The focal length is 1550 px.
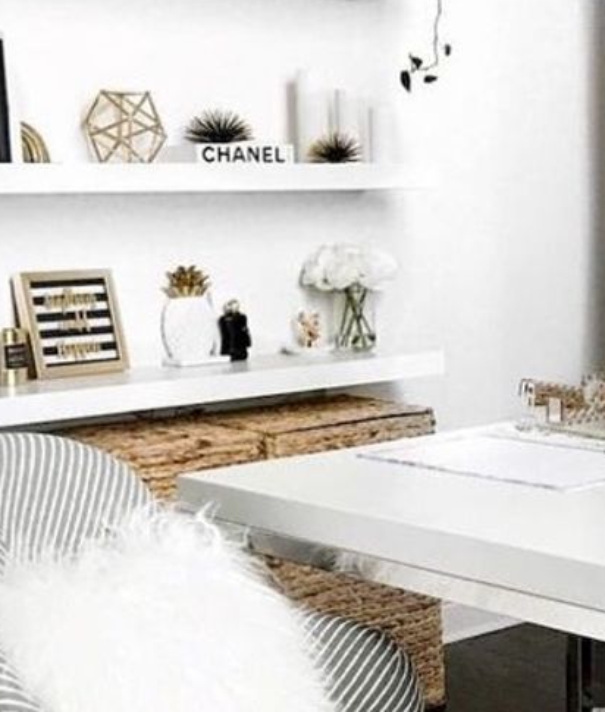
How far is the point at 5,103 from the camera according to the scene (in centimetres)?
282

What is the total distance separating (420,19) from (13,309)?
1.21m

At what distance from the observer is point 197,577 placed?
155cm

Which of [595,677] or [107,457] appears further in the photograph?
[595,677]

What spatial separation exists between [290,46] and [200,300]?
0.62 meters

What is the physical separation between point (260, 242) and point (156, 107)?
37cm

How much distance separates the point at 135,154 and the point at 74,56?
22cm

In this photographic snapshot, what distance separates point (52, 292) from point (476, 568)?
1.66 m

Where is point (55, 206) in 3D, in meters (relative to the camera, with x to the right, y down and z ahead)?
(-0.48, -0.29, 3.08)

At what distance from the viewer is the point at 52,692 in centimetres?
132

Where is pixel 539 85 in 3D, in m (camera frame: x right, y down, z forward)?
(0.58, -0.66, 3.81)

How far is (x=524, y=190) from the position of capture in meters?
3.82

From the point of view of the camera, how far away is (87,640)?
137 centimetres

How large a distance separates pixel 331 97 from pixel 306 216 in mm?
262

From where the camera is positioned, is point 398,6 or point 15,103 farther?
point 398,6

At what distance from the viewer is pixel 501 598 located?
61.0 inches

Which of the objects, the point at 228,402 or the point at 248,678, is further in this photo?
the point at 228,402

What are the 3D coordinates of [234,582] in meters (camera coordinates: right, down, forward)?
(-0.07, 0.23, 1.57)

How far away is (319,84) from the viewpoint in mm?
3416

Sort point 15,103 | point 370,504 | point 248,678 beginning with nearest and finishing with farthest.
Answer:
point 248,678
point 370,504
point 15,103

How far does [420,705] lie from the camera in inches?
70.4

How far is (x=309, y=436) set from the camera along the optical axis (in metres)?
3.00

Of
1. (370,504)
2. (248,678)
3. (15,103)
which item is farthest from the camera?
(15,103)
